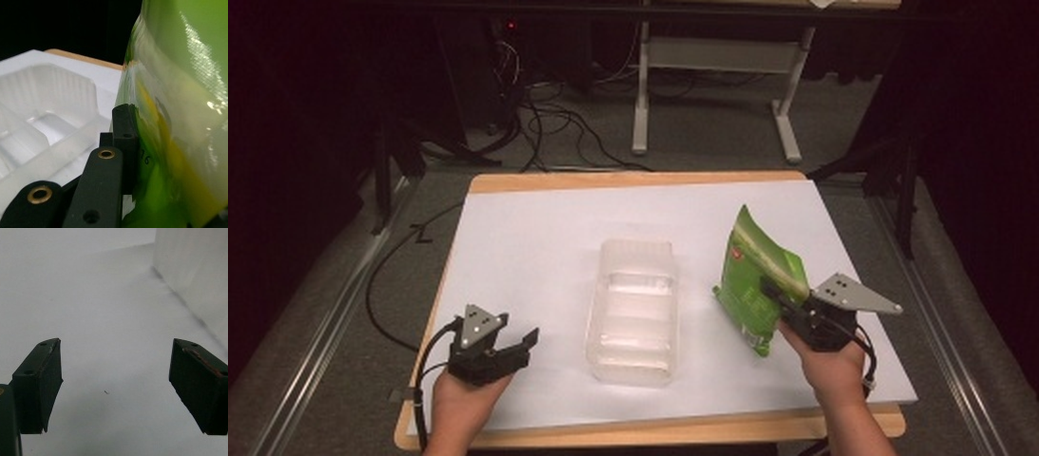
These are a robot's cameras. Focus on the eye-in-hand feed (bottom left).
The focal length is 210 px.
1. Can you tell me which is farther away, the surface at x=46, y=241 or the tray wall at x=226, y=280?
The surface at x=46, y=241 is deeper.
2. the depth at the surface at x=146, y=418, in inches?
Roughly 6.1 in from the viewpoint.
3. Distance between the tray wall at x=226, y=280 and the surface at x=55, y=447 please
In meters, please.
~0.186 m
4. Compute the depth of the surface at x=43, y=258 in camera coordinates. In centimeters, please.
Close to 26.8 cm.
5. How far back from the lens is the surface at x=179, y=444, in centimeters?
Somewhere near 14.6 cm.
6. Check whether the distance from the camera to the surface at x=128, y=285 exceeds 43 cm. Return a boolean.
false
